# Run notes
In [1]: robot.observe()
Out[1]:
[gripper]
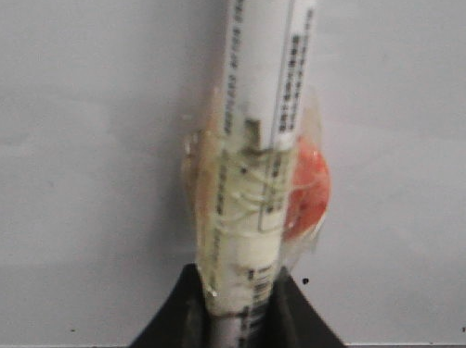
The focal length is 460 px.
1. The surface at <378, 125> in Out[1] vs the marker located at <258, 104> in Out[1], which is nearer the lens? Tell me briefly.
Going with the marker located at <258, 104> in Out[1].
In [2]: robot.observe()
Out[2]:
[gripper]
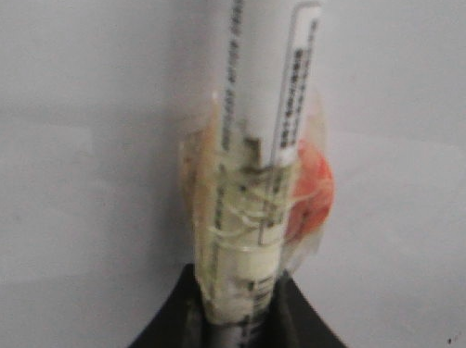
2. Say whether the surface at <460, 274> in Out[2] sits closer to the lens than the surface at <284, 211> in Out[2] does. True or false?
False
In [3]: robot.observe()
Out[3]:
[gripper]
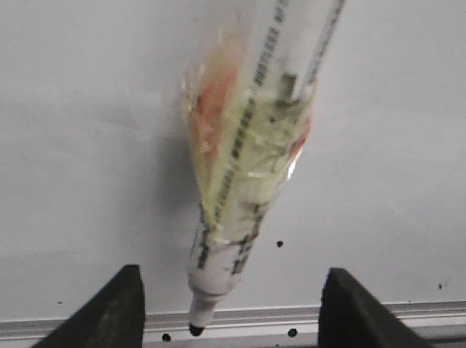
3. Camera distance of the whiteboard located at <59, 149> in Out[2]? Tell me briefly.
Around 9.7cm.
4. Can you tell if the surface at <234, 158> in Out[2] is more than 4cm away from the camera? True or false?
True
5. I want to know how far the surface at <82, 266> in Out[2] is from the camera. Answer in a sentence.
The camera is 11.7cm from the surface at <82, 266> in Out[2].
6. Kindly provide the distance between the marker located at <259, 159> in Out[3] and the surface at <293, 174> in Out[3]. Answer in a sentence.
My estimate is 3.7cm.
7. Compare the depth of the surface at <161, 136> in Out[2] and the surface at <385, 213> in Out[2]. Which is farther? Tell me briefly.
Farther: the surface at <385, 213> in Out[2]
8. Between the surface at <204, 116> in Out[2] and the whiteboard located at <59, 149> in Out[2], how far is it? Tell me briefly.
Estimated: 3.1cm.
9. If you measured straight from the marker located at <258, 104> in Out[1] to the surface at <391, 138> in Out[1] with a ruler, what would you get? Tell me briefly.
~5.5cm
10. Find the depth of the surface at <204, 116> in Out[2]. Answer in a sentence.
I'd estimate 9.9cm.
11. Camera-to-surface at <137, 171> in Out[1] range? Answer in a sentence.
It's 11.2cm away.
